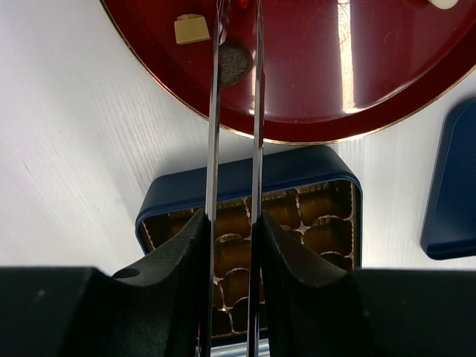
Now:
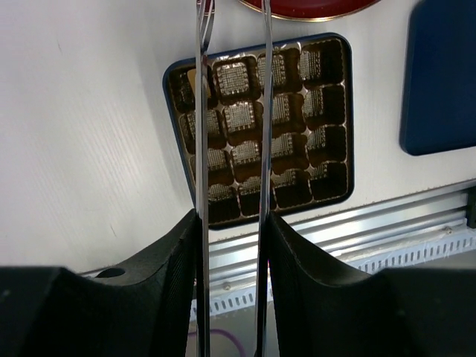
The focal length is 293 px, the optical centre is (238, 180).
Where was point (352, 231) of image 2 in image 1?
hidden
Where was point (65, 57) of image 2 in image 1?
[35, 177]
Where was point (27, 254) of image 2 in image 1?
hidden
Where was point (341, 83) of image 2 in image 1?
[349, 218]
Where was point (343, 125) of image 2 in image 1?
[349, 258]
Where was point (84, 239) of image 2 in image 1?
hidden
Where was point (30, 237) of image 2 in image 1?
hidden
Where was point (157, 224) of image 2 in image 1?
hidden
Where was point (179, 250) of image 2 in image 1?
on the gripper
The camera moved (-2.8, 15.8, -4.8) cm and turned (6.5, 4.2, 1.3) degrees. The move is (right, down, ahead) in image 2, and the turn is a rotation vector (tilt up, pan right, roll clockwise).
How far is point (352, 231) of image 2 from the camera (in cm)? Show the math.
Match in image 1: hidden, so can't triangulate
Depth ≈ 43.1 cm
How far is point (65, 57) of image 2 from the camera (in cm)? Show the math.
Match in image 1: (35, 177)
Lens distortion: small
Without the rotation = (35, 177) rotated by (-6.5, -4.2, -1.3) degrees = (0, 216)
Shift in y = 216 - 57 = 159 px
Pixels from centre = 216 - 180 = 36 px
Depth = (focal length × move down - pixels from centre × move ahead) / shift = (293 × 15.8 - 36 × (-4.8)) / 159 = (4629.4 - (-172.8)) / 159 = 4802.2 / 159 = 30.2 cm
